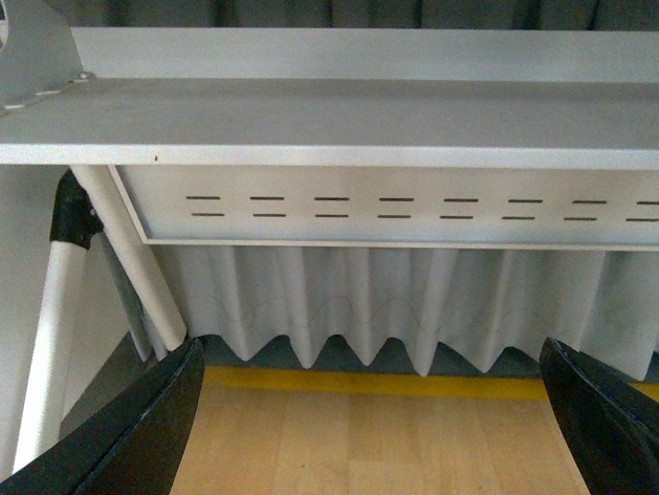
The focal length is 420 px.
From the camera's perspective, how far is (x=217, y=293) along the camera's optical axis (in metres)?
0.751

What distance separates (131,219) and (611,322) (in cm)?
77.8

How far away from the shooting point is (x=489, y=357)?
0.732 metres

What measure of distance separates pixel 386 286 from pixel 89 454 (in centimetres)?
64.4

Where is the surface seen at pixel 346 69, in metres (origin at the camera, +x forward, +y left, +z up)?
(0.455, -0.018, 0.192)

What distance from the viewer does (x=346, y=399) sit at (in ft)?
2.537

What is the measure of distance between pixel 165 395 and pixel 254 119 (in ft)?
1.255

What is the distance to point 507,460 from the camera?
0.668m

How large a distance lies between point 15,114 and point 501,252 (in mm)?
643

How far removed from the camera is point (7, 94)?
1.382 ft

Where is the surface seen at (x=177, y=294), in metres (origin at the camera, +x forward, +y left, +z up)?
(0.736, 0.269, -0.083)

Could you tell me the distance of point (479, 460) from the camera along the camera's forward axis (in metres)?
0.669

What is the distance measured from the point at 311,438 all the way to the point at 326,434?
0.085 feet

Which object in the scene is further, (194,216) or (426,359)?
(426,359)

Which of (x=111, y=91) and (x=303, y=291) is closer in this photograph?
(x=111, y=91)

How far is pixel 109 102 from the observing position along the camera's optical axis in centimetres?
45.2

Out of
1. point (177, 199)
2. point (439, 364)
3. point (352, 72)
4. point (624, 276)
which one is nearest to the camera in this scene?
point (352, 72)

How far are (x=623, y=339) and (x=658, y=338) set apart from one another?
0.055m

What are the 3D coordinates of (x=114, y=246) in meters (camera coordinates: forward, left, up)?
(0.571, 0.296, 0.001)

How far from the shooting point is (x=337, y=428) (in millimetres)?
719

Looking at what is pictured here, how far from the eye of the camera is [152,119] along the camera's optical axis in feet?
1.368

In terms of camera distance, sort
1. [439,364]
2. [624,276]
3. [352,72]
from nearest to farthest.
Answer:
1. [352,72]
2. [624,276]
3. [439,364]

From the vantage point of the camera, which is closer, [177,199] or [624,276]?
[177,199]
